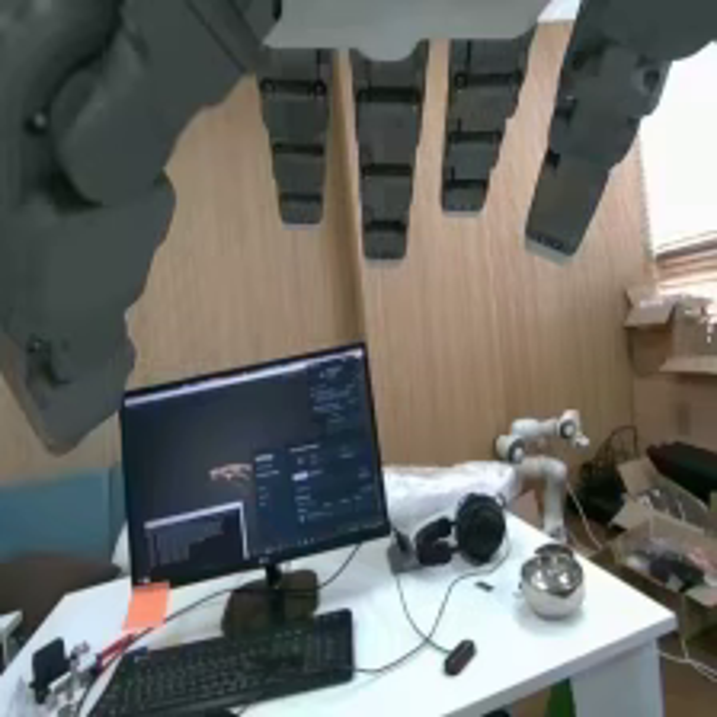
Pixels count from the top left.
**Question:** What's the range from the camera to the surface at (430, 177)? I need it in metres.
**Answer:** 2.60

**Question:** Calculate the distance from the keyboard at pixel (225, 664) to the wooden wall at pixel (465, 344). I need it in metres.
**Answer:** 2.12

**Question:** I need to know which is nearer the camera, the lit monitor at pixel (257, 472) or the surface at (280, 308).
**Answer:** lit monitor at pixel (257, 472)

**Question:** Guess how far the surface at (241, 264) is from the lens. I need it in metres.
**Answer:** 2.55

